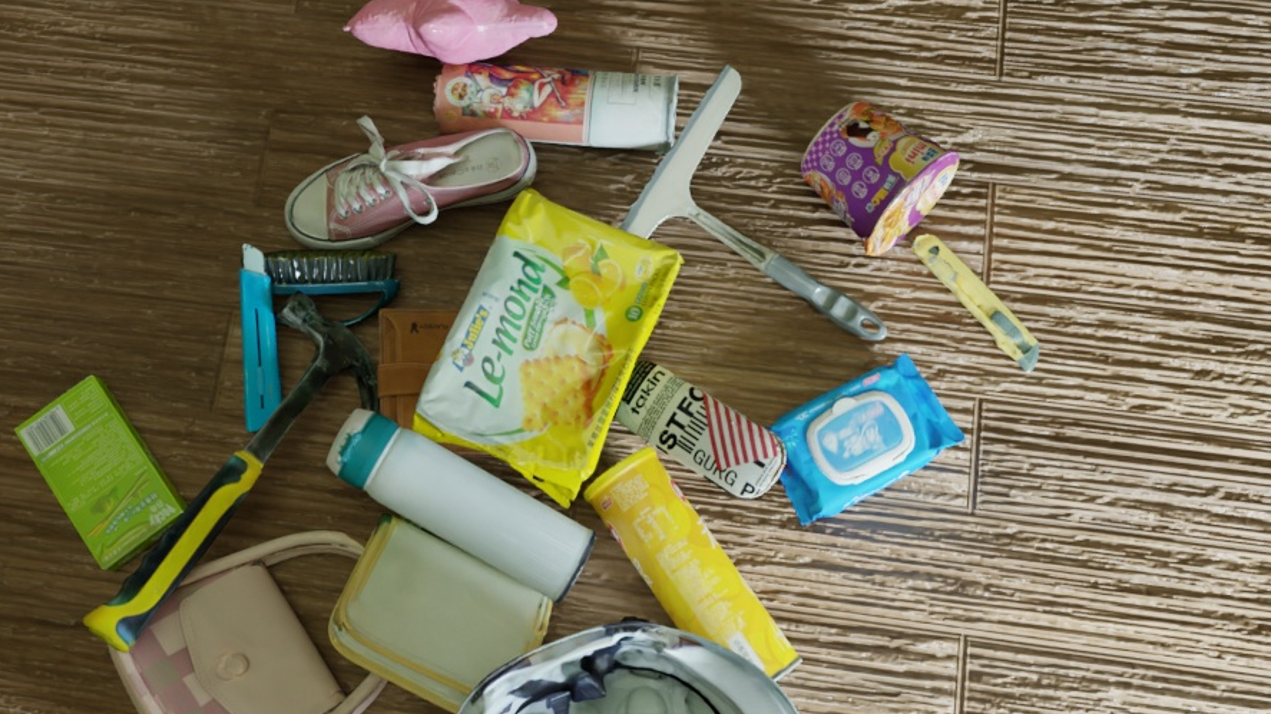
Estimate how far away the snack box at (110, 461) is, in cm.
115.6
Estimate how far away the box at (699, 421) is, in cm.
109.9
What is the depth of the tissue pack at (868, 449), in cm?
110.5
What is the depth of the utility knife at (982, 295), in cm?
114.9
